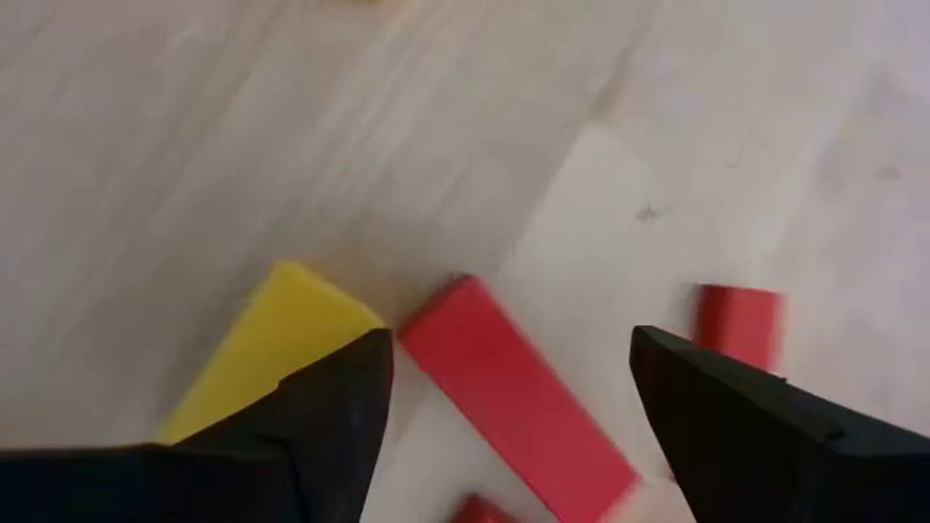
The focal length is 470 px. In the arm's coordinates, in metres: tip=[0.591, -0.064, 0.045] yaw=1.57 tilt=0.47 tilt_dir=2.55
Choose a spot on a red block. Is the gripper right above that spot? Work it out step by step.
Red block: pixel (480, 358)
Where the gripper would land: (474, 330)
Offset right in the image: about 0.002 m
Offset up in the image: about -0.009 m
Image right, in the arm's axes = (cos(yaw), sin(yaw)) = (cos(1.57), sin(1.57)) = (0.001, 1.000)
Image up, in the arm's axes = (-sin(yaw), cos(yaw)) = (-1.000, 0.001)
Move = offset right * image right + offset up * image up = 0.002 * (0.001, 1.000) + (-0.009) * (-1.000, 0.001) = (0.009, 0.002) m
New position = tip + move = (0.591, -0.064) + (0.009, 0.002) = (0.600, -0.062) m
Distance to move = sqrt(0.009^2 + 0.002^2) = 0.009 m
Lined up (within 0.02 m)? 0.009 < 0.02, so yes
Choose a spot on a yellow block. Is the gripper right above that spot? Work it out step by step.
Yellow block: pixel (305, 318)
Where the gripper would land: (474, 330)
Offset right in the image: about -0.046 m
Offset up in the image: about 0.005 m
Image right, in the arm's axes = (cos(yaw), sin(yaw)) = (cos(1.57), sin(1.57)) = (0.001, 1.000)
Image up, in the arm's axes = (-sin(yaw), cos(yaw)) = (-1.000, 0.001)
Move = offset right * image right + offset up * image up = -0.046 * (0.001, 1.000) + 0.005 * (-1.000, 0.001) = (-0.005, -0.046) m
New position = tip + move = (0.591, -0.064) + (-0.005, -0.046) = (0.586, -0.110) m
Distance to move = sqrt((-0.005)^2 + (-0.046)^2) = 0.046 m
Lined up (within 0.02 m)? 0.046 >= 0.02, so no
